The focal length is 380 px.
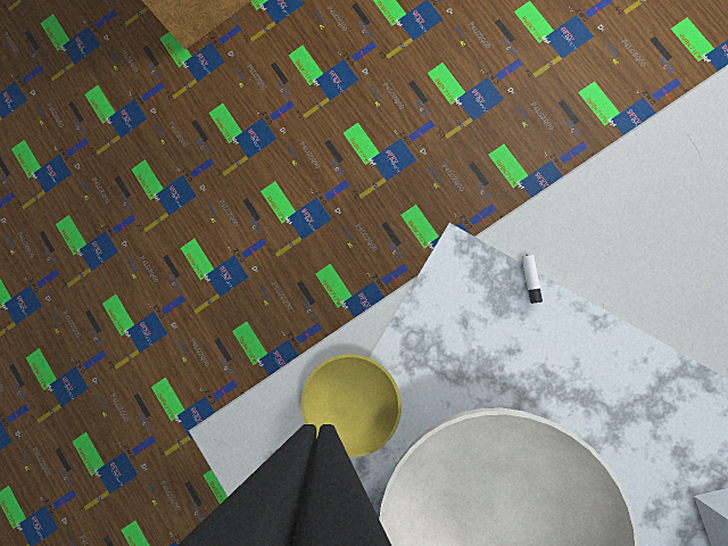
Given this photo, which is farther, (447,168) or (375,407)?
(447,168)

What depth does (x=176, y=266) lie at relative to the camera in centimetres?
104.3

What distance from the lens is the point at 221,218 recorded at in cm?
103.9

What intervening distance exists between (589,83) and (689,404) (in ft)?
2.98

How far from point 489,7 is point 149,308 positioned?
47.76 inches

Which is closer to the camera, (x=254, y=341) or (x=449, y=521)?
(x=449, y=521)

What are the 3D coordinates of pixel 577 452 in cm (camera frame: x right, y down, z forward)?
(16.9, 14.2, 30.3)

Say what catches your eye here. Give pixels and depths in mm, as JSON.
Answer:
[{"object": "battery", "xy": [531, 279], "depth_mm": 348}, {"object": "bowl", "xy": [353, 402], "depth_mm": 363}]

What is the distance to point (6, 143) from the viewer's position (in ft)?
3.66

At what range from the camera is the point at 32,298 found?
1080 millimetres

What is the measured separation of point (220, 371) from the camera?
3.329 ft

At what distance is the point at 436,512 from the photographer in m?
0.35

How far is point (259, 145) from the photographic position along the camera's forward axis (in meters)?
1.04

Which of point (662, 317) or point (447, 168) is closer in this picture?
point (662, 317)

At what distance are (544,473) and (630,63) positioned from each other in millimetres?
1067

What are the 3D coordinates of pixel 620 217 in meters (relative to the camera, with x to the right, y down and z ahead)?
(0.238, -0.051, 0.354)

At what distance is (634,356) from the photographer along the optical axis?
345 millimetres

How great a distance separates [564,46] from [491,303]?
95.0 centimetres
